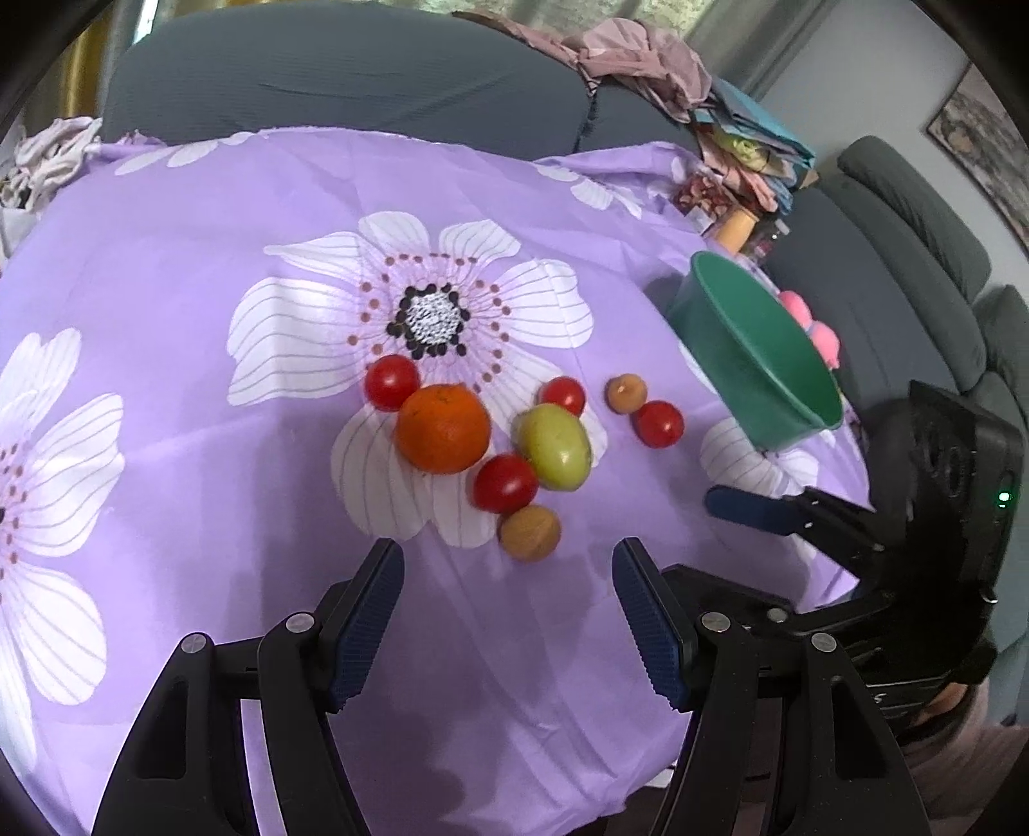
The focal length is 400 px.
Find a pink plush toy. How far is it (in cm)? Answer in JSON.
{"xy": [823, 337], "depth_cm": 54.1}
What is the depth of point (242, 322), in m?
0.151
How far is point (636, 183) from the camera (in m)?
0.587
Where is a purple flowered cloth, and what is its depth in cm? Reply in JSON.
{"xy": [198, 465], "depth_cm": 12.2}
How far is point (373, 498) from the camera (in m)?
0.153
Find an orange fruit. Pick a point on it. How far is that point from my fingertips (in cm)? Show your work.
Where the fingertips would meet: pixel (511, 545), depth ≈ 13.1 cm
Orange fruit: pixel (441, 433), depth ≈ 16.3 cm
Forward = object depth − fingertip depth = 16.3 − 13.1 = 3.2 cm
Right of the fingertips ≈ -2.9 cm
Down from the fingertips ≈ -3.8 cm
Total distance = √(forward² + right² + down²) = √(3.2² + (-2.9)² + (-3.8)²) = 5.8 cm
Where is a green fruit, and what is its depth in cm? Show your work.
Position in the image: (552, 442)
Edges: (531, 409), (581, 484)
Size in the image = √((581 − 531)² + (484 − 409)²) = 90 px
Actual size ≈ 4.4 cm
Distance from the camera = focal length × actual size / size in the image = 400 × 4.4 / 90 = 19.6 cm
